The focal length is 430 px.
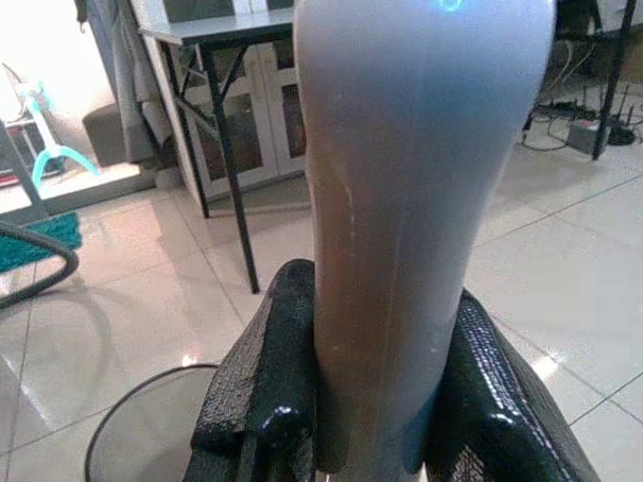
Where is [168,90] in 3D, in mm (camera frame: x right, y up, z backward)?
(-514, 503, -1455)

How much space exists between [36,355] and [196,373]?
660 millimetres

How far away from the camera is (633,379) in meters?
0.846

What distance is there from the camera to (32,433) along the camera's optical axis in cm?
89.4

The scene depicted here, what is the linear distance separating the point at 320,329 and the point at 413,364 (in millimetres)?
14

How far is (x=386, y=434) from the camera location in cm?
6.6

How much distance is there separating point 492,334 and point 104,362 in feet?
3.768

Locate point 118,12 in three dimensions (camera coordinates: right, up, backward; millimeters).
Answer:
(-704, 793, -1504)

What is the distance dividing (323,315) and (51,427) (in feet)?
3.542

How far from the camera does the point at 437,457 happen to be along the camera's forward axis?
0.202 feet

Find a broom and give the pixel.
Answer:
(410, 201)

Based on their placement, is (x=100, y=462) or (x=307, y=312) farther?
(x=100, y=462)

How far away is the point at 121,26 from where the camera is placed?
1.519m

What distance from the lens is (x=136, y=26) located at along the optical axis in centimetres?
151.7

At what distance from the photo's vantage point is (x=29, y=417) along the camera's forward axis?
0.926 meters

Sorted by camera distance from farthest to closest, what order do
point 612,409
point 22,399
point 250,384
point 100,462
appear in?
point 22,399 → point 612,409 → point 100,462 → point 250,384

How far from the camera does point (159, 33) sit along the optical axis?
1036mm

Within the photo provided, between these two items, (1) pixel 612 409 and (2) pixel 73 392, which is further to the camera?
(2) pixel 73 392
